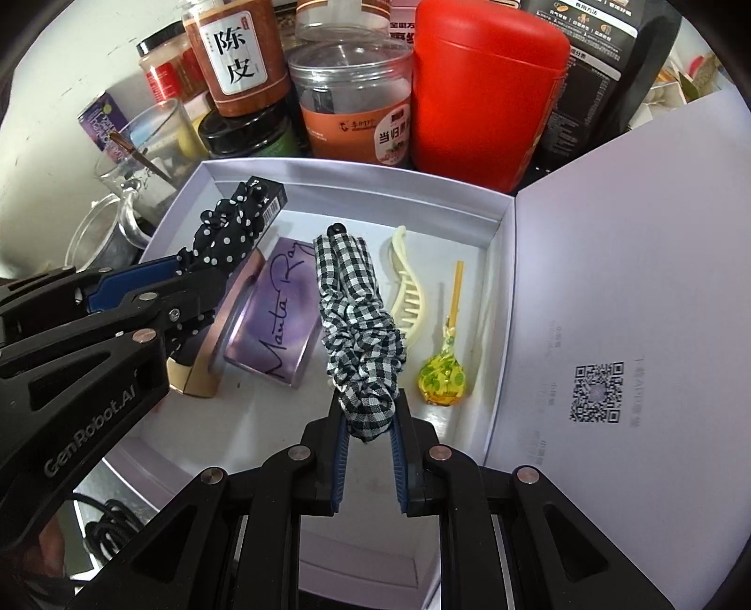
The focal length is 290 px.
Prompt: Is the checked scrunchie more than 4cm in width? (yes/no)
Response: No

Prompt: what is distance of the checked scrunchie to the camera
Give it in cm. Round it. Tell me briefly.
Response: The checked scrunchie sits about 11cm away.

